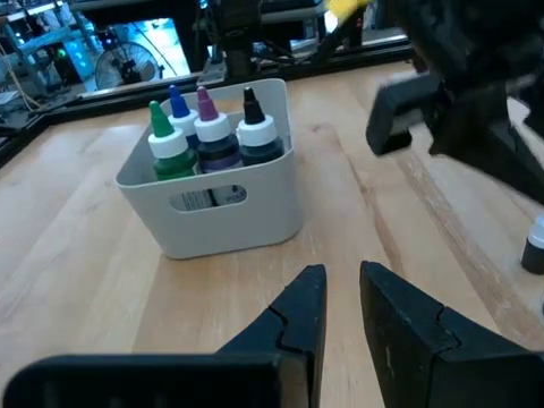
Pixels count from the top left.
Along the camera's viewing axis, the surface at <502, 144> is 196 millimeters out.
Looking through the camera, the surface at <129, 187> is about 266 millimeters away.
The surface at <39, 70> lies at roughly 3813 millimeters from the camera.
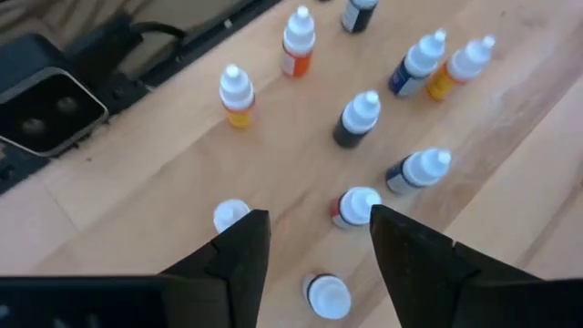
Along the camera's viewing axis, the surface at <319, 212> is 172 millimeters out.
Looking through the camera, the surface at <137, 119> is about 178 millimeters away.
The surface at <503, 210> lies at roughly 180 millimeters from the camera.
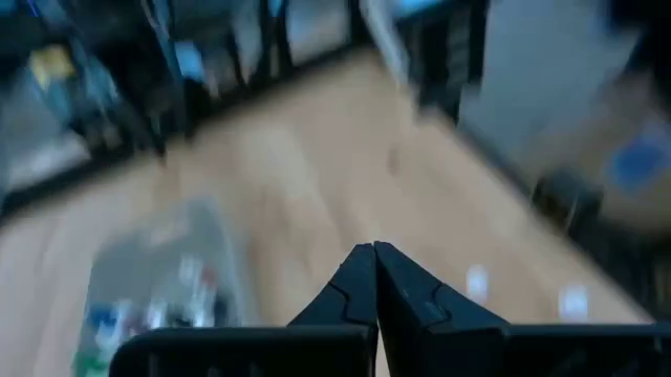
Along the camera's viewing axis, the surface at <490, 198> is 352 millimeters out.
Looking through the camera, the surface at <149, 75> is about 335 millimeters away.
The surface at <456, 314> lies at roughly 61 millimeters from the camera.
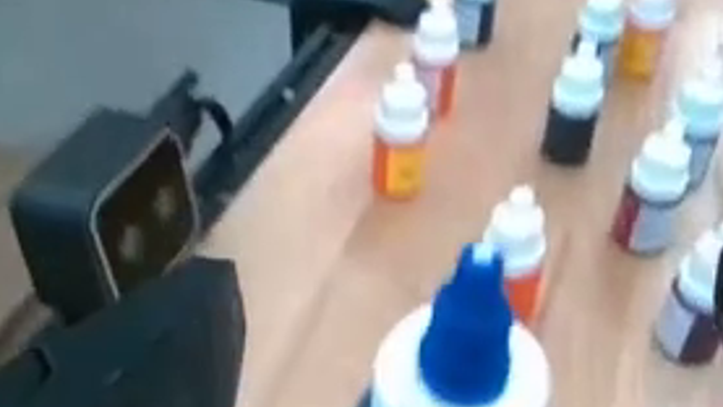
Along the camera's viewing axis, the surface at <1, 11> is 1990 millimeters out.
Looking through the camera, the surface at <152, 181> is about 244 millimeters away.
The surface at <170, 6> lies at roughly 2009 millimeters from the camera.
